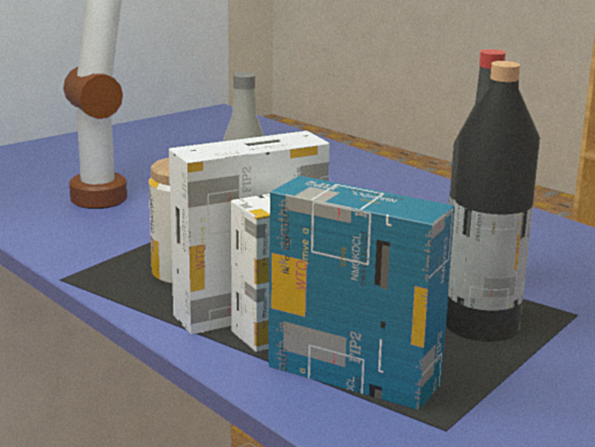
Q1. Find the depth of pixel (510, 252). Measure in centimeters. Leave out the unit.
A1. 112.7

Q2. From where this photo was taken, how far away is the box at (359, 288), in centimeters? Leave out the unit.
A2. 101.2

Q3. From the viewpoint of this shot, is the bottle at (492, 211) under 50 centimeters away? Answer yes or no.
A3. no

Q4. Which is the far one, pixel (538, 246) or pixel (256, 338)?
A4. pixel (538, 246)

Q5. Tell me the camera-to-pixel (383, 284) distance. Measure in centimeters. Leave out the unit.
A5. 99.7

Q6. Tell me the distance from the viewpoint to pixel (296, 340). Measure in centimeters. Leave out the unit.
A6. 107.0

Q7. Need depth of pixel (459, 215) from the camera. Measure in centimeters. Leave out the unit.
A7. 113.5

